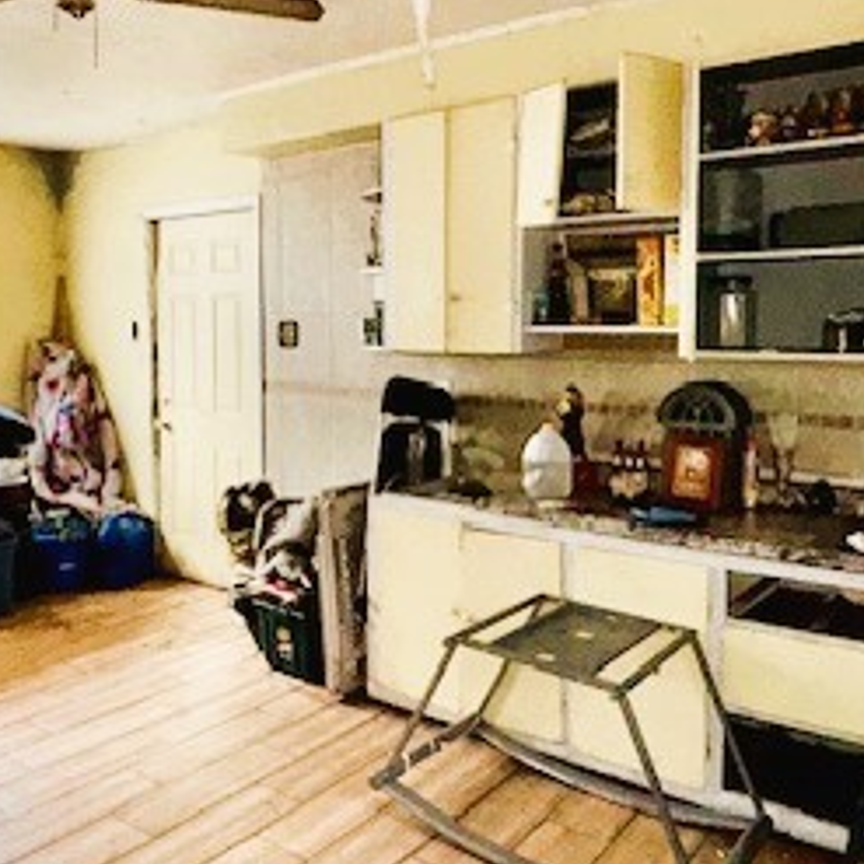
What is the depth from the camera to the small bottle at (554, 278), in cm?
355.5
